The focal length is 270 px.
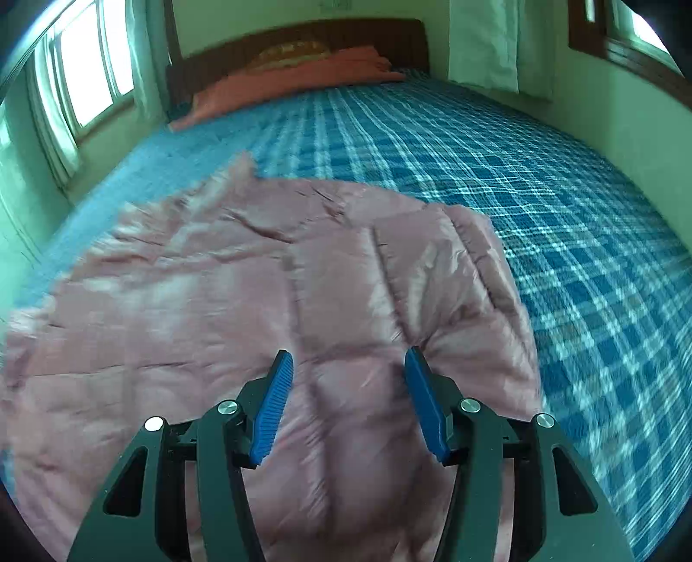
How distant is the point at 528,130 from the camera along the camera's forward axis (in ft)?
1.29

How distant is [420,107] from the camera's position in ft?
1.60

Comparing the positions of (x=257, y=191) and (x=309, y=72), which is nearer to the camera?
(x=257, y=191)

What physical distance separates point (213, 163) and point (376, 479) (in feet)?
1.63

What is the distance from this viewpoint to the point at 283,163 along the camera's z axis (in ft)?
1.06

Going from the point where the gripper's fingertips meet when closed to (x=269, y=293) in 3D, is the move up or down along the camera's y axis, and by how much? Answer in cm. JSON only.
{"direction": "up", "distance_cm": 3.5}

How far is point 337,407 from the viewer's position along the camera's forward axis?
11.0 cm

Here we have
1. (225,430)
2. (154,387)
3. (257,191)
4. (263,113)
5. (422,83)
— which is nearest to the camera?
(225,430)

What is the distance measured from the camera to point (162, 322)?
0.473 ft

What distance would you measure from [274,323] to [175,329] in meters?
0.07

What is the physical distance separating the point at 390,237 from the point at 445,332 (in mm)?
70

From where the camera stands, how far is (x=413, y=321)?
13.2 cm

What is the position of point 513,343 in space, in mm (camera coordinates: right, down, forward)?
(78, 24, 107)

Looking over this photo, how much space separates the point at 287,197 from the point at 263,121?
47.9cm

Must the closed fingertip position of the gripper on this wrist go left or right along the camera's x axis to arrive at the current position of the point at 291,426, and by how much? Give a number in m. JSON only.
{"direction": "left", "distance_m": 0.026}

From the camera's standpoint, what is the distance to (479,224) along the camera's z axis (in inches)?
6.02

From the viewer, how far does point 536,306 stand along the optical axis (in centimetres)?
15.0

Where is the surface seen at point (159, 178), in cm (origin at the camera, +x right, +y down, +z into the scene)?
(-38.9, -23.3, 41.4)

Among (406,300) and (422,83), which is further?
(422,83)

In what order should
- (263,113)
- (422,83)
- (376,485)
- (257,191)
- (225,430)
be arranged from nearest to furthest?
(225,430), (376,485), (257,191), (263,113), (422,83)

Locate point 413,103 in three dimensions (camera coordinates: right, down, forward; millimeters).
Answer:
(157, -457, 518)

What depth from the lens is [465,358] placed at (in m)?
0.11

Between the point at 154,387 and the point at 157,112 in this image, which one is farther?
the point at 157,112

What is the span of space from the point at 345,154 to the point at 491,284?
0.876 feet

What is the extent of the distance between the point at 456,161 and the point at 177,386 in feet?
1.14

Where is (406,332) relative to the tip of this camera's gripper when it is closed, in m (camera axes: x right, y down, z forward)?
(0.028, -0.016, 0.001)

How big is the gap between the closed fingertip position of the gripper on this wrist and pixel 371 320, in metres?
0.03
